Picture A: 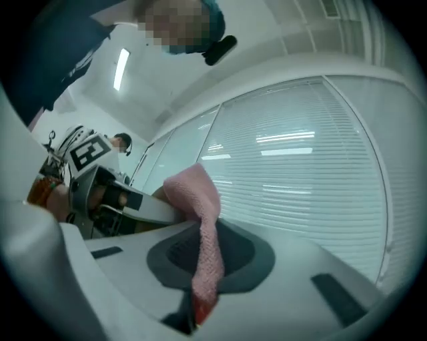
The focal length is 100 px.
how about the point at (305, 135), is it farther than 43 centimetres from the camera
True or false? False.
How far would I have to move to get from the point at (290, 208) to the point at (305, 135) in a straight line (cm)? 22.5
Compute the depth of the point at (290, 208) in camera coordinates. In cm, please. 19.2
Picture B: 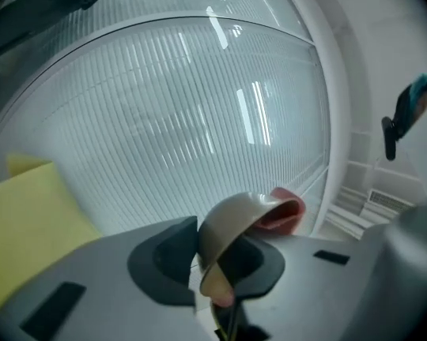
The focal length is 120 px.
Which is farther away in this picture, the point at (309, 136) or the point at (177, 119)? point at (309, 136)
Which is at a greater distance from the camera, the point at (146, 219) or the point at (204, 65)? point at (146, 219)
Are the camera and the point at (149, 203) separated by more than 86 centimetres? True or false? False.
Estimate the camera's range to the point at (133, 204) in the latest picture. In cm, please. 37.2
